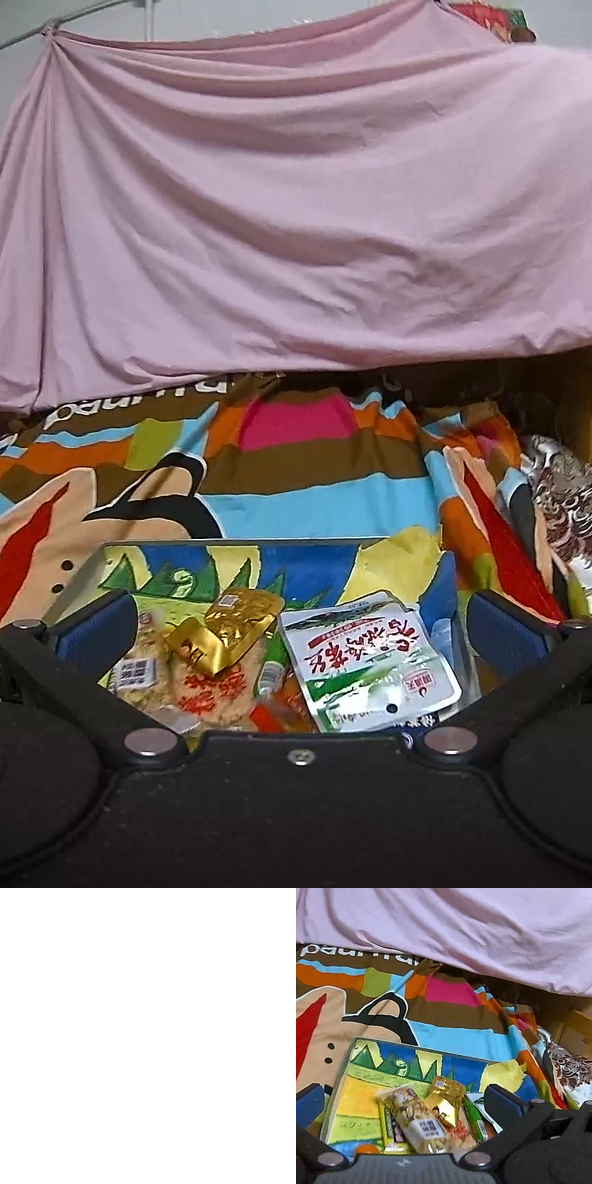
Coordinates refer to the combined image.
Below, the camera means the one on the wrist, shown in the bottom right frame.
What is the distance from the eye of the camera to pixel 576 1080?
0.528m

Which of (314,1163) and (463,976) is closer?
(314,1163)

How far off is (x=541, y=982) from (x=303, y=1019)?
61.5 cm

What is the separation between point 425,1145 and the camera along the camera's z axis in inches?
11.01

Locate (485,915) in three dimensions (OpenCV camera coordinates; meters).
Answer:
(0.124, -0.328, 0.628)

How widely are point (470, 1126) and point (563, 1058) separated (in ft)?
1.232

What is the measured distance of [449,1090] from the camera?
1.351 ft

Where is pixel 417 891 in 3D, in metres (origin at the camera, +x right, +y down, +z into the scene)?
(-0.065, -0.419, 0.643)

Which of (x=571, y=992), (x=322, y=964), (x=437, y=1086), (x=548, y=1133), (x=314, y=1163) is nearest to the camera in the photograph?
(x=314, y=1163)

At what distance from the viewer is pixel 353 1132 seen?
0.316 m

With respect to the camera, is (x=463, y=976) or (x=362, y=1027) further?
(x=463, y=976)

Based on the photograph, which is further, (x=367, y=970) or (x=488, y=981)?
(x=488, y=981)

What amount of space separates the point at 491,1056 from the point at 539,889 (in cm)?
50.3

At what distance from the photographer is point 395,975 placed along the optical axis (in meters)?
0.583

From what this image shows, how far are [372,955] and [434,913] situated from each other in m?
0.217

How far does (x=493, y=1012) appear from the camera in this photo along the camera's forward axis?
2.089 ft

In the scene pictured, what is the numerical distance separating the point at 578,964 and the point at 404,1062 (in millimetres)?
579

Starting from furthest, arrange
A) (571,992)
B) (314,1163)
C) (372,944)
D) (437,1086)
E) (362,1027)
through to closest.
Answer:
(571,992)
(372,944)
(362,1027)
(437,1086)
(314,1163)

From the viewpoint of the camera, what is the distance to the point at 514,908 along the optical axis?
24.34 inches

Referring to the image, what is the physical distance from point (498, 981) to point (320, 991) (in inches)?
19.90

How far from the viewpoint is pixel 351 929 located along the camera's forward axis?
1.992 feet

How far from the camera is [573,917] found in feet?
1.992

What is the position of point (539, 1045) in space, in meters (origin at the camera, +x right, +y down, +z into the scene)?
(0.244, 0.025, 0.607)
